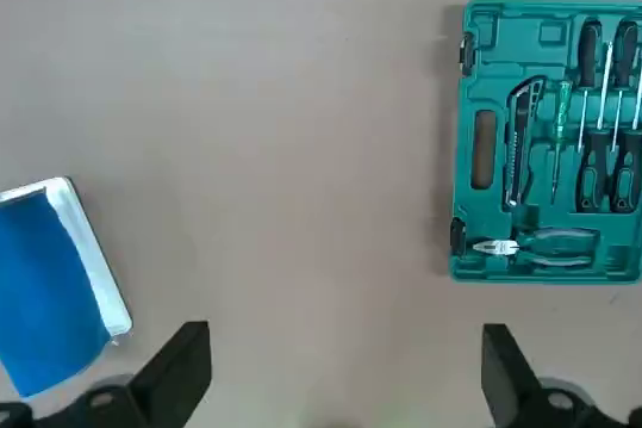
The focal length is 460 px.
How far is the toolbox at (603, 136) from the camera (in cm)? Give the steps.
Physical size ≈ 35.4 cm
Endpoints: (600, 283), (606, 1)
Apparent size = √((606 − 600)² + (283 − 1)²) = 282 px
Depth = focal length × physical size / apparent size = 460 × 35.4 / 282 = 57.7 cm
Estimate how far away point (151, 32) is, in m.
0.574
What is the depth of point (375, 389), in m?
0.688
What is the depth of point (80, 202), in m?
0.626
